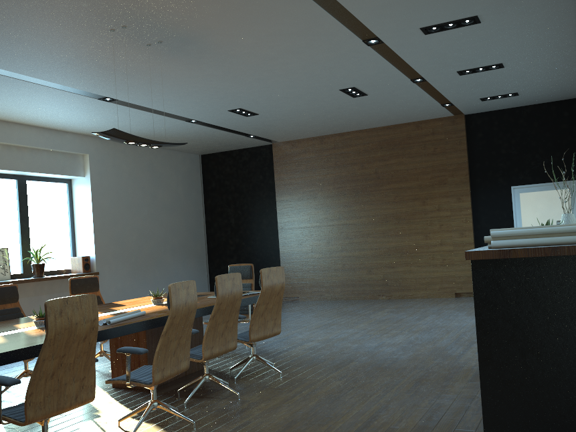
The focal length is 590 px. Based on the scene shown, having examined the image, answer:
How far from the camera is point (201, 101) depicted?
9564 millimetres

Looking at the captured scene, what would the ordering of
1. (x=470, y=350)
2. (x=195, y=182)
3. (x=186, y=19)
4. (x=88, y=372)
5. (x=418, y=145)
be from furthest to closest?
(x=195, y=182)
(x=418, y=145)
(x=470, y=350)
(x=186, y=19)
(x=88, y=372)

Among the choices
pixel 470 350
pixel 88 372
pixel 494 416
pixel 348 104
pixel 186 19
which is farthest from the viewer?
pixel 348 104

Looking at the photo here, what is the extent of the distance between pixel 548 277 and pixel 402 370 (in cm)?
275

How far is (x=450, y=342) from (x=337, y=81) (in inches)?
164

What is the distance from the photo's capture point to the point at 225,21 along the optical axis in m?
6.25

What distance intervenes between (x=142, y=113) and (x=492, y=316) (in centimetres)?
789

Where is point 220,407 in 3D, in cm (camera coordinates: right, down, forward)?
(-58, 163, 503)

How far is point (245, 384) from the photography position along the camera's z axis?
5.82 meters

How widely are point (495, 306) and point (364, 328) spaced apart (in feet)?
17.6

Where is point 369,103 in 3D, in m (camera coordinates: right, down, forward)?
(1.45, -1.98, 10.51)

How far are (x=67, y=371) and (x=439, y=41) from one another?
578cm

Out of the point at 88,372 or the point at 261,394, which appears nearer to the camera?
the point at 88,372

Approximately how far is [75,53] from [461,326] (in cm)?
615

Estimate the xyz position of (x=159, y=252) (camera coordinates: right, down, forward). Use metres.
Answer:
(-2.86, 0.82, 13.29)

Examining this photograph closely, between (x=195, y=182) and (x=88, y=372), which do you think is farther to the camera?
(x=195, y=182)

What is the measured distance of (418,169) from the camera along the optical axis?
12367 mm

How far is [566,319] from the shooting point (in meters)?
3.38

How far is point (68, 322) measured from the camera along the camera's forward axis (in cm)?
368

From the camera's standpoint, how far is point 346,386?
5.41 meters

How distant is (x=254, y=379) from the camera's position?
5992 millimetres

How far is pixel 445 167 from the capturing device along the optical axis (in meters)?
12.1

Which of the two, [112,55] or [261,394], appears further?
[112,55]
